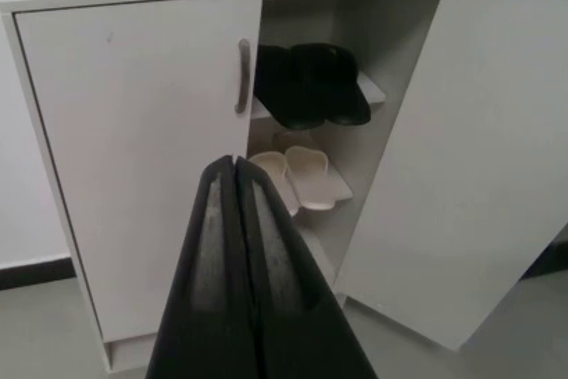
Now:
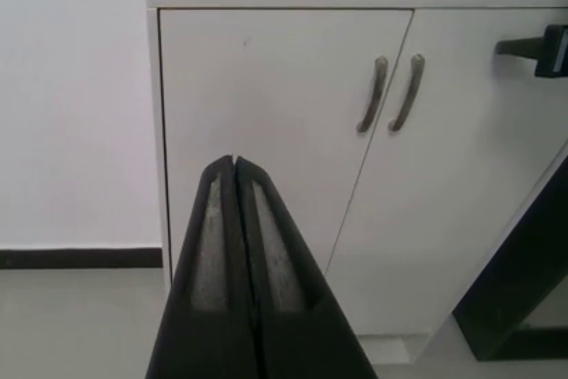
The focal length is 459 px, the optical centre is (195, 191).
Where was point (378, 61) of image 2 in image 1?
[241, 44]
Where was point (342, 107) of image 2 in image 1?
[216, 92]
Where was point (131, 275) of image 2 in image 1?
[54, 289]
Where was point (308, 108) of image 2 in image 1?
[185, 97]
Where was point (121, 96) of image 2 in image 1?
[9, 107]
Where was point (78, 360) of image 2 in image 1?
out of view
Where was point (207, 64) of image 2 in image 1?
[74, 64]
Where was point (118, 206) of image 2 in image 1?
[28, 220]
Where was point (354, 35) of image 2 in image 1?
[213, 22]
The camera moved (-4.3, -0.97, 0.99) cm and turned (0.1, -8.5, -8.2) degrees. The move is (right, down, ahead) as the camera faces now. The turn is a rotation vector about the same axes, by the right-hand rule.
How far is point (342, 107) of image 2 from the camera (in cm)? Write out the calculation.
Match in image 1: (216, 92)
Lens distortion: small
Corrected for the turn = (216, 92) rotated by (-0.1, 8.5, 8.2) degrees = (299, 100)
Disparity in x = 299 - 342 = -43 px
Pixels from centre = 299 - 195 = 104 px
Depth = (focal length * move right - pixels from centre * move ahead) / disparity = (459 * (-4.3) - 104 * 0.99) / (-43) = (-1973.7 - 102.96) / (-43) = -2076.66 / (-43) = 48.3 cm
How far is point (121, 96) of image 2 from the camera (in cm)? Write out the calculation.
Match in image 1: (9, 107)
Lens distortion: small
Corrected for the turn = (9, 107) rotated by (-0.1, 8.5, 8.2) degrees = (97, 92)
Disparity in x = 97 - 121 = -24 px
Pixels from centre = 97 - 195 = -98 px
Depth = (focal length * move right - pixels from centre * move ahead) / disparity = (459 * (-4.3) - (-98) * 0.99) / (-24) = (-1973.7 - (-97.02)) / (-24) = -1876.68 / (-24) = 78.2 cm
